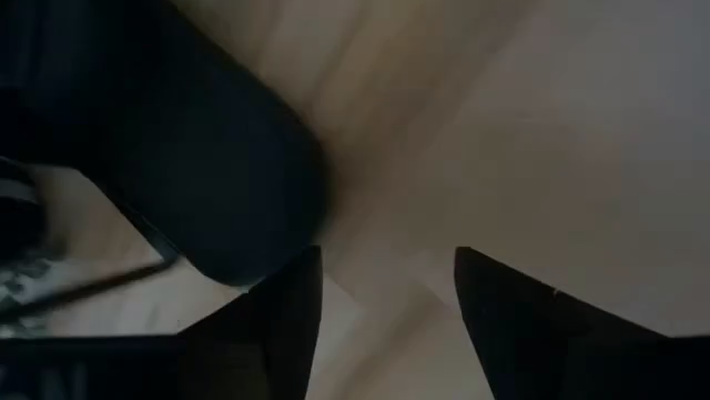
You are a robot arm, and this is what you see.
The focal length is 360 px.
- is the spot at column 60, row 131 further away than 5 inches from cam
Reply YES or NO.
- YES
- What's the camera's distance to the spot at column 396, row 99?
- ~5.3 inches
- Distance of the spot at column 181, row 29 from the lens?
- ~6.0 inches
